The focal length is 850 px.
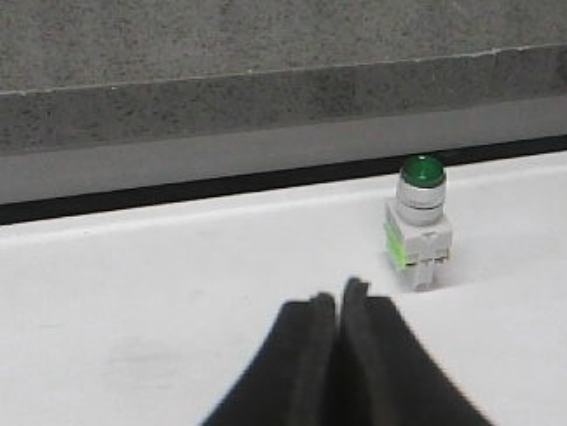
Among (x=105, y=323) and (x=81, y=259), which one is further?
(x=81, y=259)

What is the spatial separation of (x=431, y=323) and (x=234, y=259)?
125 millimetres

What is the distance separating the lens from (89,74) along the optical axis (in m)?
0.50

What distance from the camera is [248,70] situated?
1.682 ft

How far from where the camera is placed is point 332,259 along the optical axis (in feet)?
1.73

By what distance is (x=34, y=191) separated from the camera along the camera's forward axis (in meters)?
0.55

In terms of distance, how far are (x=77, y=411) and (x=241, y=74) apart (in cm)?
20.8

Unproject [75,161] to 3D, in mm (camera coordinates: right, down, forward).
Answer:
(-127, -32, 535)

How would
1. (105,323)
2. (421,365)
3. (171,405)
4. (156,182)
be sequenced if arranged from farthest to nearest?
(156,182) → (105,323) → (171,405) → (421,365)

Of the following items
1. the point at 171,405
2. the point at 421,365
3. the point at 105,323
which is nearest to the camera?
the point at 421,365

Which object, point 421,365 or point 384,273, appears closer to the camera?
point 421,365

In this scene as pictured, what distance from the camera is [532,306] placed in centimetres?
49.7

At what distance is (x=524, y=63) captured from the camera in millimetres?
552

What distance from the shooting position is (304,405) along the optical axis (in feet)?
0.30

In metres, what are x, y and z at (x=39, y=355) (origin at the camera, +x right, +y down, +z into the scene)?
(-0.127, 0.074, 0.465)

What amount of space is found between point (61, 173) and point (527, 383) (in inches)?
11.90

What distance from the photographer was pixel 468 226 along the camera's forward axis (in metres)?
0.55

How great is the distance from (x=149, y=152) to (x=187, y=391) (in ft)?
0.54

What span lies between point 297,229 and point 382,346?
445 millimetres

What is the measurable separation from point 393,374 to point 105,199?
0.49m

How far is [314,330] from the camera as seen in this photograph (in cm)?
11.2

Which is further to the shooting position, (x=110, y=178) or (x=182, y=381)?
(x=110, y=178)

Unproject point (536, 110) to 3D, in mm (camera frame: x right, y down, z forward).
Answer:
(180, -72, 596)
